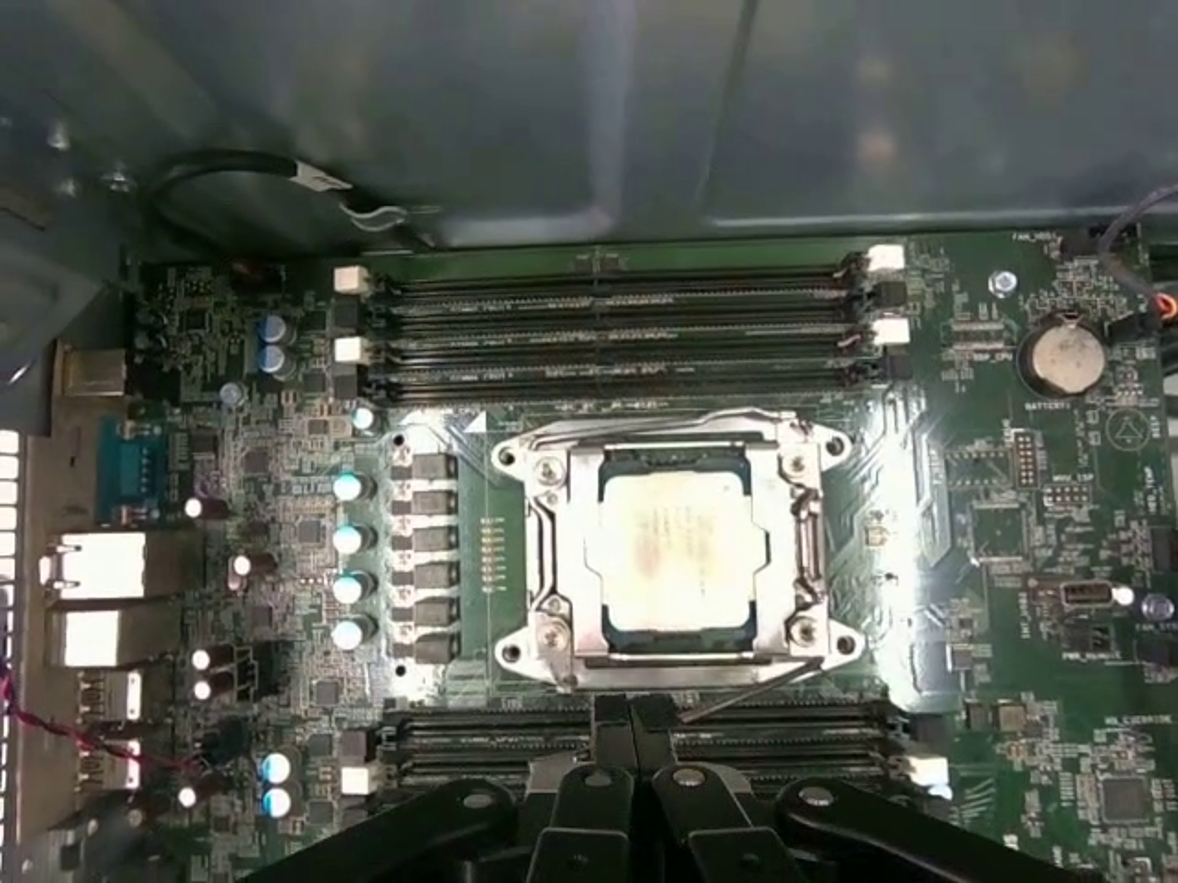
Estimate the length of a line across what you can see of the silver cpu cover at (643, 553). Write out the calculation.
Actual size ≈ 8.2 cm
Edges: (528, 561), (822, 542)
Size in the image = √((822 − 528)² + (561 − 542)²) = 295 px
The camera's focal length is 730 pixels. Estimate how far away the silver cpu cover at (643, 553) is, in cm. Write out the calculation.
Depth = focal length × actual size / size in the image = 730 × 8.2 / 295 = 20.3 cm
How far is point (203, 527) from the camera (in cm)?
21.3
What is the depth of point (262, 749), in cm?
20.7
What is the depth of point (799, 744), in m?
0.200
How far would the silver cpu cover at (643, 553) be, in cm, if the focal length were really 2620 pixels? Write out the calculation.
Depth = focal length × actual size / size in the image = 2620 × 8.2 / 295 = 72.8 cm
